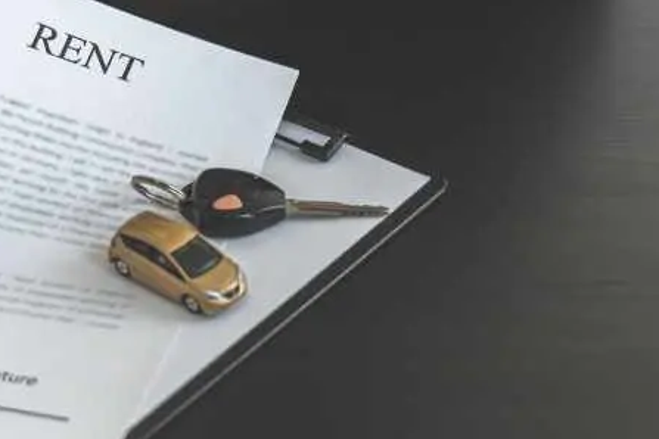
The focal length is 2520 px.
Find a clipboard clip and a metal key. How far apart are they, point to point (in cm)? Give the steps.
Clipboard clip: pixel (311, 137), depth ≈ 123.1 cm
Metal key: pixel (241, 202), depth ≈ 116.1 cm
Offset across the image ≈ 4.7 cm
Depth offset = 123.1 - 116.1 = 7.0 cm
Distance = √(offset across the image² + depth offset²) = √(4.7² + 7.0²) = 8.4 cm
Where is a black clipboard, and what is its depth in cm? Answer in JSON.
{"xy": [282, 317], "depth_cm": 111.7}
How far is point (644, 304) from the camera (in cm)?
112.6
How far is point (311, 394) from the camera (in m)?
1.082
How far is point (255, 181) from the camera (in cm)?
117.2
